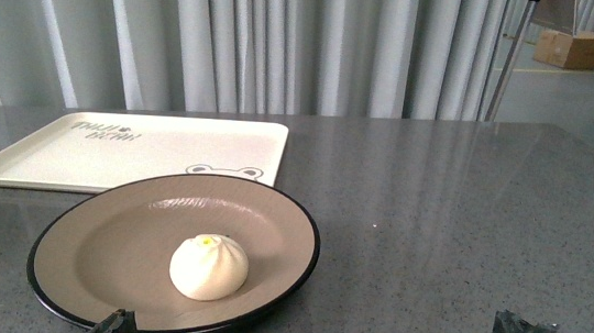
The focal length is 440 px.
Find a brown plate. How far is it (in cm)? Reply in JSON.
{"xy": [99, 261], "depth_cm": 35.9}
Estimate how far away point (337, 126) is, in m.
0.75
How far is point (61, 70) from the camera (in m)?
0.77
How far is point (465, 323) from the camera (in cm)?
33.8
